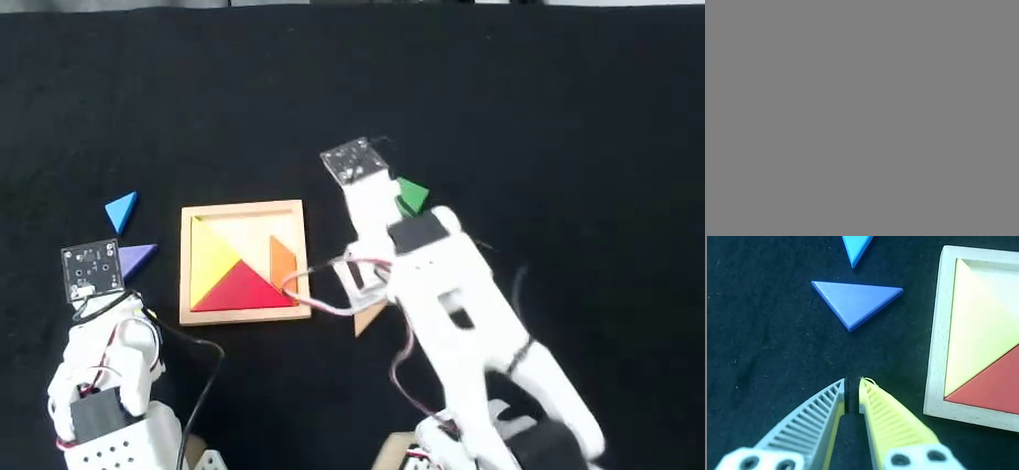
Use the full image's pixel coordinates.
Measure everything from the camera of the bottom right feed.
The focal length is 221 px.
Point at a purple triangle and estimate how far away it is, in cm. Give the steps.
Position in the image: (855, 301)
Edge pixels: (853, 330), (857, 284)
Size in pixels = √((857 − 853)² + (330 − 284)²) = 46 px
Actual size ≈ 3.2 cm
Depth = focal length × actual size ÷ size in pixels = 221 × 3.2 ÷ 46 = 15.4 cm
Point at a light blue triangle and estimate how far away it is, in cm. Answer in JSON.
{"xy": [855, 247], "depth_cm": 16.4}
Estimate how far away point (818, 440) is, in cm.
8.3
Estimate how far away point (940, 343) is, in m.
0.145
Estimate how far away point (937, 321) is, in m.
0.149
